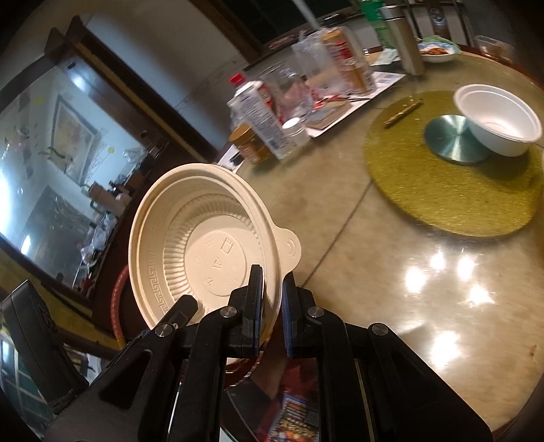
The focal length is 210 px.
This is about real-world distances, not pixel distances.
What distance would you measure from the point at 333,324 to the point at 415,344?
0.163m

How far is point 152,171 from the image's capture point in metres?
1.153

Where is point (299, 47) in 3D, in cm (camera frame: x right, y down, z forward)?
(7.0, -40.9, 36.2)

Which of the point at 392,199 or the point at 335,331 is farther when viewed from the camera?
the point at 392,199

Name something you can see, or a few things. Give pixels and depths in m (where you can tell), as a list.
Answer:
- white bowl [500, 119]
- round table [374, 258]: 0.224 m
- silver disc [452, 139]
- gold mat [442, 197]: 0.182 m

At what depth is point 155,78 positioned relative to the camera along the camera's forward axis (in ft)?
4.171

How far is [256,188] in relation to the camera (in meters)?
0.443

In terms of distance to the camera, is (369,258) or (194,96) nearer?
(369,258)

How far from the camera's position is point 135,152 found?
108.6 cm

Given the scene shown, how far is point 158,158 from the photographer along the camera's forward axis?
1.211 metres

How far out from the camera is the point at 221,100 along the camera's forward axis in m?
1.488

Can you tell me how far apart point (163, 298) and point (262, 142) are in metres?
0.341

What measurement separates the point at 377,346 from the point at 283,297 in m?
0.051

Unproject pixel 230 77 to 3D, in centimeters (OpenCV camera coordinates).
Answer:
(-29.6, -111.0, 130.6)

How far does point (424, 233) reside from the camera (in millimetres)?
198

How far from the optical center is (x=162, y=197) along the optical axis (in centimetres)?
15.5

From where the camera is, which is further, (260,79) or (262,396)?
(260,79)

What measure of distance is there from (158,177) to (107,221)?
43.9 cm
